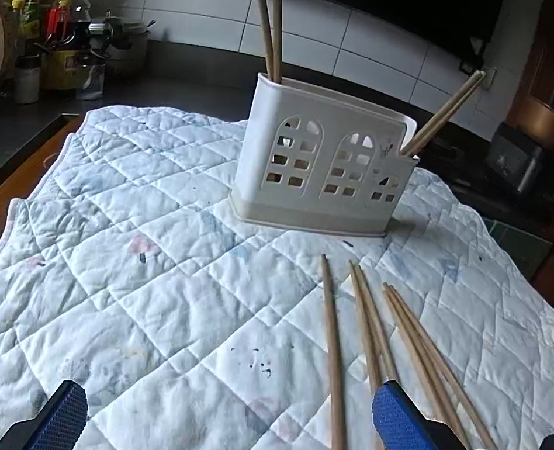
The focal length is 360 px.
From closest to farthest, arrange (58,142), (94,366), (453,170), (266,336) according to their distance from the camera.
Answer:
(94,366) < (266,336) < (58,142) < (453,170)

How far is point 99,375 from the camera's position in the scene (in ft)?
0.580

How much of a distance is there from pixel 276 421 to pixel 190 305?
0.103 m

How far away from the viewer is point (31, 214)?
26.6 cm

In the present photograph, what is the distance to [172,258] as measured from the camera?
11.36 inches

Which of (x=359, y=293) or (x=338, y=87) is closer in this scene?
(x=359, y=293)

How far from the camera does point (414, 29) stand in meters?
1.048

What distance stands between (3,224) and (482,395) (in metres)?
0.465

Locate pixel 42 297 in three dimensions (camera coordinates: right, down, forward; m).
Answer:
(-0.163, 0.046, 0.210)

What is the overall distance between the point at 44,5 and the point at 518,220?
1457mm

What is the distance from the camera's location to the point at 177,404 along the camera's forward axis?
178 millimetres

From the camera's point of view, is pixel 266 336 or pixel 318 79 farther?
pixel 318 79

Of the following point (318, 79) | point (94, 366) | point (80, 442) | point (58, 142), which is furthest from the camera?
point (318, 79)

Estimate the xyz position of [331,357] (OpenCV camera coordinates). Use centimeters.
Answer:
(4.0, 9.1, 23.8)

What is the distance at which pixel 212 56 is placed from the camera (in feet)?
3.468

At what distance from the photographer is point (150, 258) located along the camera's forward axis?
277 mm

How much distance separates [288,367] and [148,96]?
0.775 meters

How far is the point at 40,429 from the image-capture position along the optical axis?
6.4 centimetres

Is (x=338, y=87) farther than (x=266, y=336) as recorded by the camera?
Yes

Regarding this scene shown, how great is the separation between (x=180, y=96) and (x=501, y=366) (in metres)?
0.864

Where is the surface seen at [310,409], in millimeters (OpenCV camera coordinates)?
(23, 112, 200)

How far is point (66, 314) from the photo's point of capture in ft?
0.676

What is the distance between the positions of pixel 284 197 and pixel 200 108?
53.1cm
